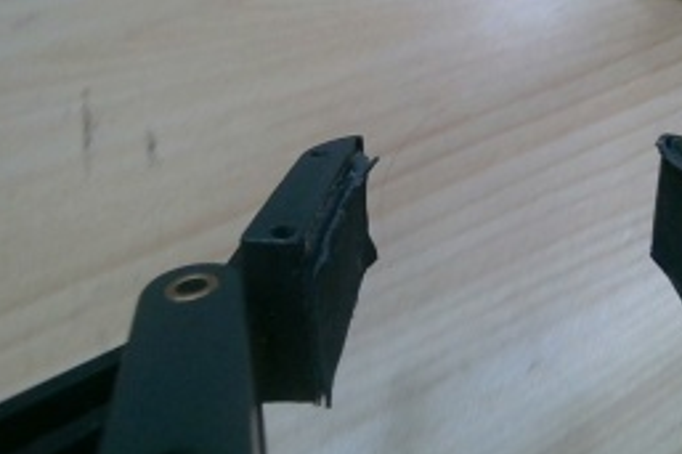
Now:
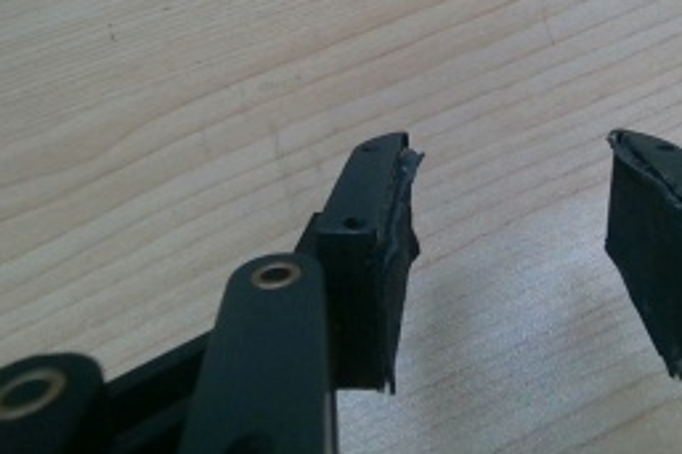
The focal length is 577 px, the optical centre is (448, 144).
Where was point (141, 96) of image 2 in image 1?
out of view
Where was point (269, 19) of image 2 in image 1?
[115, 213]
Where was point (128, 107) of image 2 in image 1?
out of view
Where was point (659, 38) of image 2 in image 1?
[491, 239]
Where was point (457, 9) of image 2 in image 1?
hidden
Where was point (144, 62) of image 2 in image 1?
out of view
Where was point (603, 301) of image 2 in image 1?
out of view
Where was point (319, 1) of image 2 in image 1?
[169, 193]
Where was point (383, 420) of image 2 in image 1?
out of view
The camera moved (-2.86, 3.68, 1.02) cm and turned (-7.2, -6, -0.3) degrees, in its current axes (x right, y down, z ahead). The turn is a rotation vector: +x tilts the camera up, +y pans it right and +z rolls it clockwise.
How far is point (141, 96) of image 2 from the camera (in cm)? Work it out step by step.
Same point in image 1: out of view, so can't triangulate
Depth by eye ≈ 16.9 cm
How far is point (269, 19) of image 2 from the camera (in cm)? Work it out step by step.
Same point in image 1: (115, 213)
Lens distortion: small
With the camera's turn undone = (115, 213) rotated by (7.2, 6, 0.3) degrees = (193, 137)
Disparity in y = 137 − 19 = 118 px
Pixels from centre = 137 − 144 = -7 px
Depth = (focal length × move down − pixels from centre × move ahead) ÷ disparity = (577 × 3.68 − (-7) × 1.02) ÷ 118 = (2123.36 − (-7.14)) ÷ 118 = 2130.5 ÷ 118 = 18.1 cm
